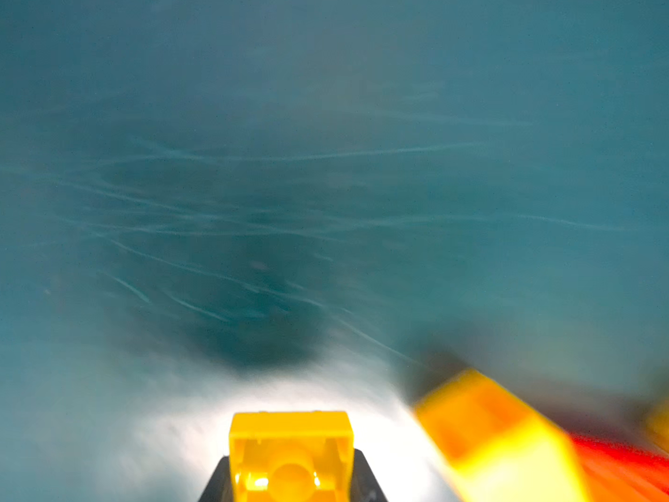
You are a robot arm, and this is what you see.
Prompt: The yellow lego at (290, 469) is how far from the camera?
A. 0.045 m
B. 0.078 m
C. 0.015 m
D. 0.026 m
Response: B.

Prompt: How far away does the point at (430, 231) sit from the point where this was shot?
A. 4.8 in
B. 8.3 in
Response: A.

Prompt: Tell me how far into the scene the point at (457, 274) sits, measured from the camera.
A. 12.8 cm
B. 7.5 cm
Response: A.

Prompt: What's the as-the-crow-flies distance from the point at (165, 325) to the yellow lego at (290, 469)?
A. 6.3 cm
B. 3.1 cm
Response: A.

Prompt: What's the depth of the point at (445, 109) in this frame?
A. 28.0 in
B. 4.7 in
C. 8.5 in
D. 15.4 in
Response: B.

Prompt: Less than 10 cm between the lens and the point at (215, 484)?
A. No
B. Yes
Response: B.

